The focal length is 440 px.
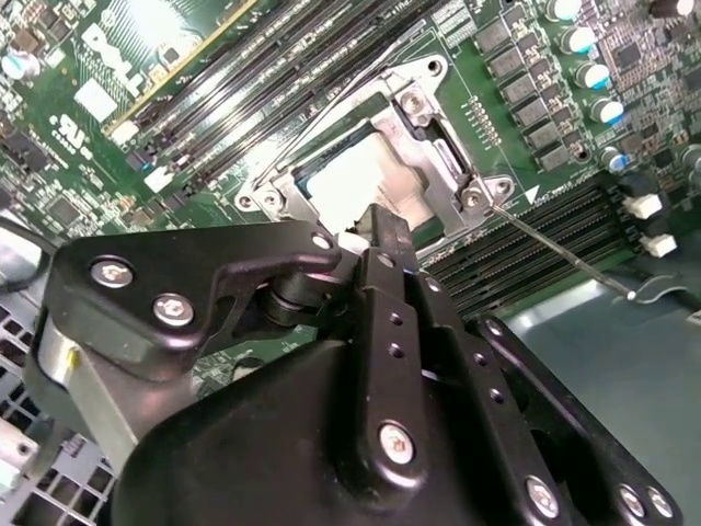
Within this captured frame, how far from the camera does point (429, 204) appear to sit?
176 mm

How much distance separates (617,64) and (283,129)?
4.91 inches

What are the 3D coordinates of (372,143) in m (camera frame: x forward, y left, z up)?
(0.165, -0.009, 0.045)

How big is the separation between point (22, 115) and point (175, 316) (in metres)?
0.166

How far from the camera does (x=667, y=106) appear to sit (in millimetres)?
160

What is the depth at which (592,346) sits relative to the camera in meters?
0.179

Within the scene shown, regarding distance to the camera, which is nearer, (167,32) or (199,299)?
(199,299)

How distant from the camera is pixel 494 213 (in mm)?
181

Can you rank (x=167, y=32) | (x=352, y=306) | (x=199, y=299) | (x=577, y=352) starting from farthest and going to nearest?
(x=577, y=352)
(x=167, y=32)
(x=352, y=306)
(x=199, y=299)

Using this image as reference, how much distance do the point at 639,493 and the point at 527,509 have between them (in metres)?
0.035

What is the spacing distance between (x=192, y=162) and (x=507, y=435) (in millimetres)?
155

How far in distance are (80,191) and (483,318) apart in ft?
0.588

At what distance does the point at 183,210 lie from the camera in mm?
194

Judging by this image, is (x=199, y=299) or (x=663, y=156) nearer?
(x=199, y=299)

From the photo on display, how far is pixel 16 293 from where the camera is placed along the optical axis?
9.41 inches

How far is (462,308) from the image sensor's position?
0.209m

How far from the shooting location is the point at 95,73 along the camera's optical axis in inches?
6.56

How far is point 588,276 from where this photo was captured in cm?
19.8

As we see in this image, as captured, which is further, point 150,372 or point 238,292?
point 238,292

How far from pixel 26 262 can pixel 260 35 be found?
18.0cm

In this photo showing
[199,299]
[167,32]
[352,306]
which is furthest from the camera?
[167,32]

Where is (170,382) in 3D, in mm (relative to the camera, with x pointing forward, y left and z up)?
(71, 29, -20)

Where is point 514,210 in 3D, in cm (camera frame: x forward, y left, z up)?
(18.5, -7.1, 2.1)
